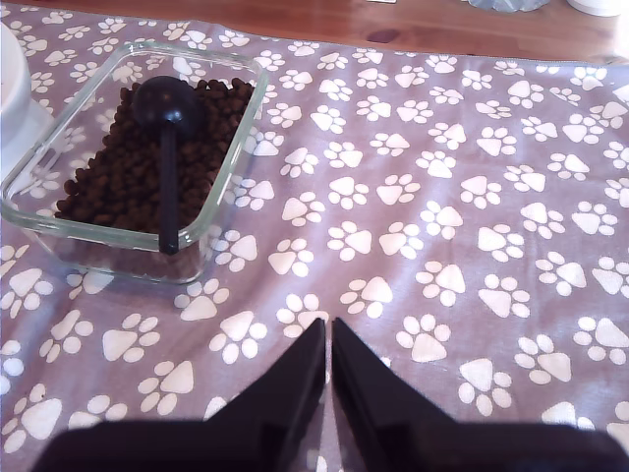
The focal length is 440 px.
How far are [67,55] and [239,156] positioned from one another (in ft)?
0.949

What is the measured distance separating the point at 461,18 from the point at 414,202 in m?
0.305

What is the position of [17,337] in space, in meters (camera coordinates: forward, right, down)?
(0.259, -0.176, 0.058)

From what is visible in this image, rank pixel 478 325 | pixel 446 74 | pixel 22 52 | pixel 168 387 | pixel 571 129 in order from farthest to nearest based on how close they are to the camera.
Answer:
pixel 446 74
pixel 571 129
pixel 22 52
pixel 478 325
pixel 168 387

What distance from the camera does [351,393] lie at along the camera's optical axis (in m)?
0.091

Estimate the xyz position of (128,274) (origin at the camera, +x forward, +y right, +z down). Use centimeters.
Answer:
(28.5, -12.3, 2.3)

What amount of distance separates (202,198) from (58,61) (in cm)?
29.6

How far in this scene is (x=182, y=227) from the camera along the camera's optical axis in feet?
0.817

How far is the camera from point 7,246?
307 mm

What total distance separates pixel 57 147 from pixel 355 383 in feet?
0.889

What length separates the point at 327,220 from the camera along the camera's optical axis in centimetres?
32.4

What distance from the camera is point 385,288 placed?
290 mm

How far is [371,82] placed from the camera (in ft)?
1.418

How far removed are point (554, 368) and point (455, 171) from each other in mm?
164

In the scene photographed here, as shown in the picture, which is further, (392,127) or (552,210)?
(392,127)

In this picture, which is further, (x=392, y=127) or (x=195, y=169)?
(x=392, y=127)

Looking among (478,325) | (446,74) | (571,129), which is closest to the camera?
(478,325)

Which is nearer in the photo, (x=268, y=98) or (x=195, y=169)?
(x=195, y=169)

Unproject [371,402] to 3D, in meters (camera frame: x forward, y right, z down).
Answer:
(0.084, 0.010, 0.031)

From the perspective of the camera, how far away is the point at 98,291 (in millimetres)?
284

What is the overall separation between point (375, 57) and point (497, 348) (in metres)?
0.320

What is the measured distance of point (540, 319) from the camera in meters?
0.278

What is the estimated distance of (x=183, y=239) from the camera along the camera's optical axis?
23.7 centimetres
